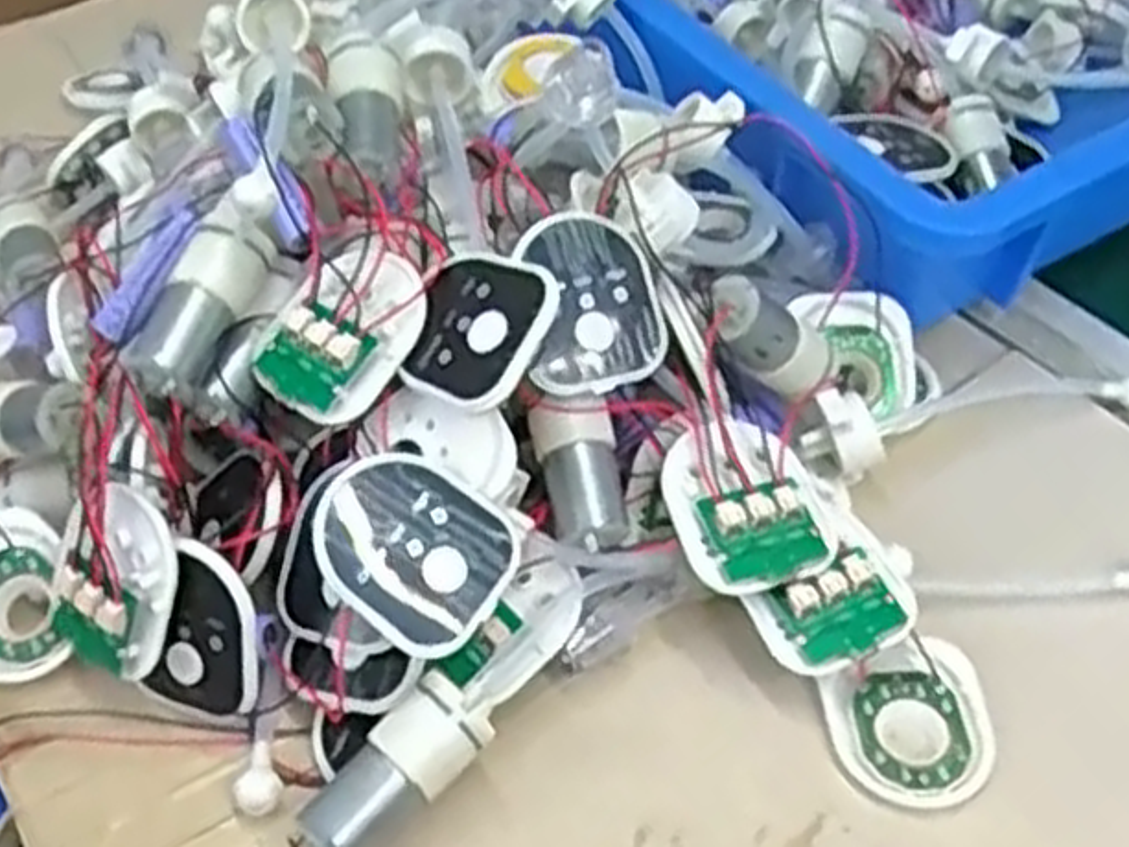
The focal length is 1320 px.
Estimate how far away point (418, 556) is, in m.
0.387
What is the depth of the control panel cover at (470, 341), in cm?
40.3
